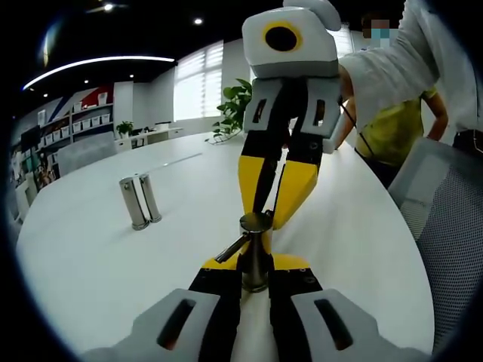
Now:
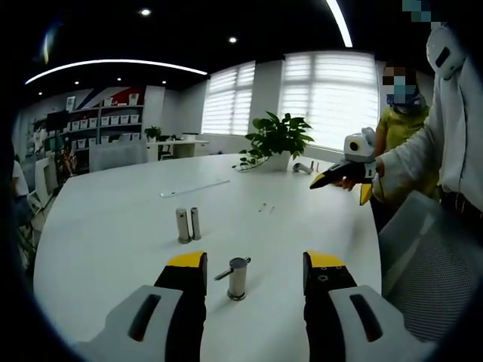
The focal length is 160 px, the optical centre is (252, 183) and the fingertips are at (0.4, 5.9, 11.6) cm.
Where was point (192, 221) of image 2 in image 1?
[145, 197]
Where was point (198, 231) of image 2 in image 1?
[156, 209]
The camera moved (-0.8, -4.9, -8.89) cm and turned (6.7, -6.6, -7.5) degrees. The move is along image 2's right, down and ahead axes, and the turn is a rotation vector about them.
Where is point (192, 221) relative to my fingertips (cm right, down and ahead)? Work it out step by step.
Match in image 1: (145, 197)
Lens distortion: too large to triangulate
Estimated depth ≈ 26.7 cm
Right of the camera ≈ -10.9 cm
Down from the camera ≈ 6.8 cm
Offset = (right, down, depth) - fingertips = (-10.9, 6.8, 26.7) - (0.4, 5.9, 11.6) = (-11.3, 0.9, 15.1) cm
Is that point where the fingertips would close? no
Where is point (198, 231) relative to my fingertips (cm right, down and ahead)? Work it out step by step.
Match in image 1: (156, 209)
Lens distortion: too large to triangulate
Estimated depth ≈ 27.8 cm
Right of the camera ≈ -10.1 cm
Down from the camera ≈ 8.9 cm
Offset = (right, down, depth) - fingertips = (-10.1, 8.9, 27.8) - (0.4, 5.9, 11.6) = (-10.5, 3.0, 16.2) cm
Is that point where the fingertips would close? no
